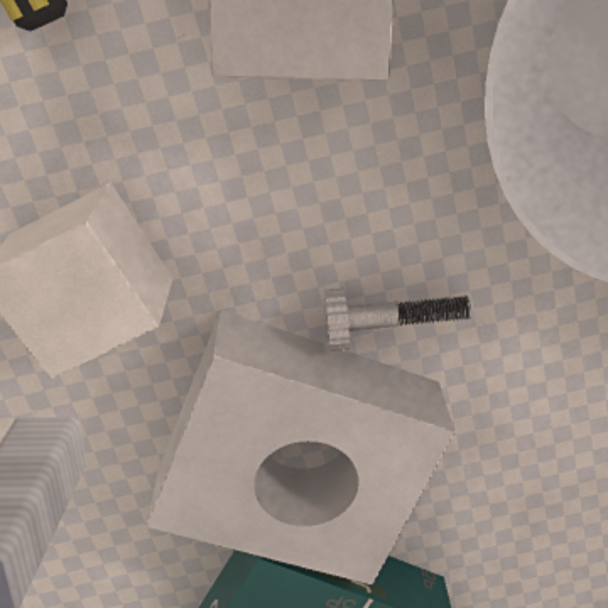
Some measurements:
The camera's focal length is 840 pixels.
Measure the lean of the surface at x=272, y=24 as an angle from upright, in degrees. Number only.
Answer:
90
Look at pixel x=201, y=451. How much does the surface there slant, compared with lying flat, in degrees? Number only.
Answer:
0
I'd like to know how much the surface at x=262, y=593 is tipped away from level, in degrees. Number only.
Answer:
0
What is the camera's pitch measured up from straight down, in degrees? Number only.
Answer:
25
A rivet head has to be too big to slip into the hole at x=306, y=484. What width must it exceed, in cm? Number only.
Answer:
4.1
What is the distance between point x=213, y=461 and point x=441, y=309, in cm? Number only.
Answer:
10.5
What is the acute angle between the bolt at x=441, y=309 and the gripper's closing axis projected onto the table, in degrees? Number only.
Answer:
3
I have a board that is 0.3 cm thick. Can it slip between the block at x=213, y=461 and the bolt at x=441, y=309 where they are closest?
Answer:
Yes.
